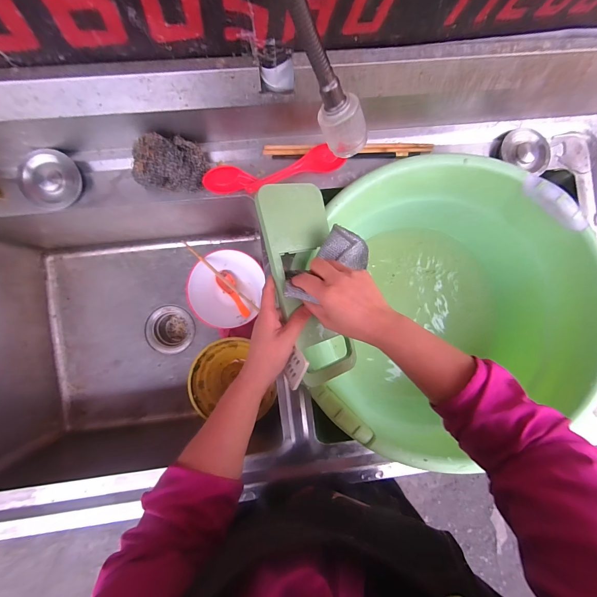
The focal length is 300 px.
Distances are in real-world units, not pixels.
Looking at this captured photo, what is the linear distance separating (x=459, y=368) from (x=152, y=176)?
44.9cm

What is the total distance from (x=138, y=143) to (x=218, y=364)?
1.349ft

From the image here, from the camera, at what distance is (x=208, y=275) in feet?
2.20

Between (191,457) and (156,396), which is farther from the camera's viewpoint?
(156,396)

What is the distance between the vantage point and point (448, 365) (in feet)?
0.98

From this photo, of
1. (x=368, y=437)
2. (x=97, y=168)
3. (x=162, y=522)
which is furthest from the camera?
(x=97, y=168)

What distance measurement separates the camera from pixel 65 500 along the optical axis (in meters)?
0.46

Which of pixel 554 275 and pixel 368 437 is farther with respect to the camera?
pixel 554 275

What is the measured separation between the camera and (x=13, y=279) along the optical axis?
608mm

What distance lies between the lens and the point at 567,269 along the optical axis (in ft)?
1.50

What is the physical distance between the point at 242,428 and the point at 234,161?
39.1cm

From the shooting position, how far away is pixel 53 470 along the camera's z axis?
59.3 centimetres

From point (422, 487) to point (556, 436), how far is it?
119.5cm

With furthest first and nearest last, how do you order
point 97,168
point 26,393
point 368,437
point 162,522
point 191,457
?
1. point 26,393
2. point 97,168
3. point 368,437
4. point 191,457
5. point 162,522

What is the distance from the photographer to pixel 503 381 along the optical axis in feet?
0.97

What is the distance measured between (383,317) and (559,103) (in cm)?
47.6

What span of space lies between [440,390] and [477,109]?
43.0 centimetres

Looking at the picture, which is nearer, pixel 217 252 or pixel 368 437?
pixel 368 437

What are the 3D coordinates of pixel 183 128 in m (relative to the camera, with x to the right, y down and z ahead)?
(-0.163, -0.243, 0.438)

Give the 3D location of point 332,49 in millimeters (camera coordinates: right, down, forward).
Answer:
(41, -295, 359)

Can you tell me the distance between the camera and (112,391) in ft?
2.27

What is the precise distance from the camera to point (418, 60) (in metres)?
0.37

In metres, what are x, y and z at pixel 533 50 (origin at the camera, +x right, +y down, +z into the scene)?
(0.299, -0.314, 0.373)
